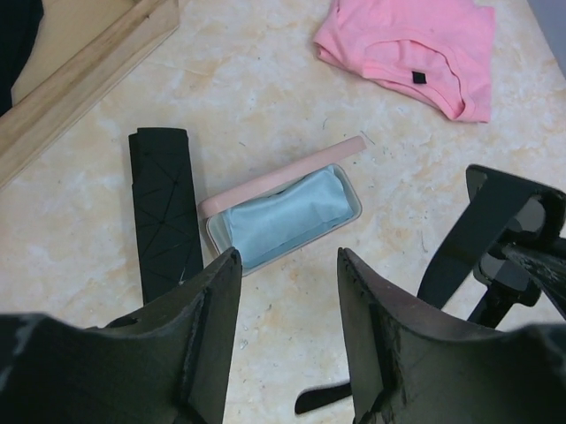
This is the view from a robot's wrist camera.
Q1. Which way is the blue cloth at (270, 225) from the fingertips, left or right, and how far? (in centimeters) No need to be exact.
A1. 2 cm left.

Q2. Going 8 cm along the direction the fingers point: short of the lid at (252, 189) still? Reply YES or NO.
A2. YES.

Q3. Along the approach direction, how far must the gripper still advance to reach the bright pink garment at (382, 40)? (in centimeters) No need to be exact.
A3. 37 cm.

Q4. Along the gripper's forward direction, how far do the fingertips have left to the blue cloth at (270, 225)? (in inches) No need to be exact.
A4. 6 in.

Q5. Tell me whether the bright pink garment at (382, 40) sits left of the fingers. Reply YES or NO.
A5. NO.

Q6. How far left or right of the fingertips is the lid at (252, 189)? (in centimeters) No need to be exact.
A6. 3 cm left.

